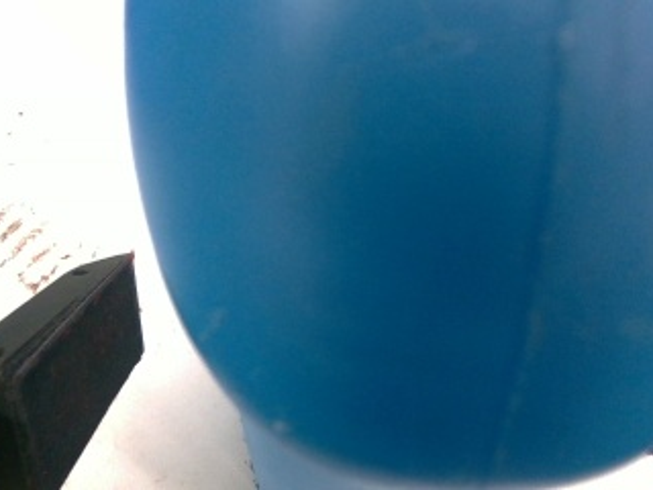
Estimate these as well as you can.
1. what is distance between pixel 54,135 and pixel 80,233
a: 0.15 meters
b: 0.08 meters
b
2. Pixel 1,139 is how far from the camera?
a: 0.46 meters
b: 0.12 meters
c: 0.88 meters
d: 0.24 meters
d
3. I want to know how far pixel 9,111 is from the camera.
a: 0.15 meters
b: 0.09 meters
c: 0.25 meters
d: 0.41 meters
c
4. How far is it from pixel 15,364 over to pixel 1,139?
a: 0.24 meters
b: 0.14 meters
a
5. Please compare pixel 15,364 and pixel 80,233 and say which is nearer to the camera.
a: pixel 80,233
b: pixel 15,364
b
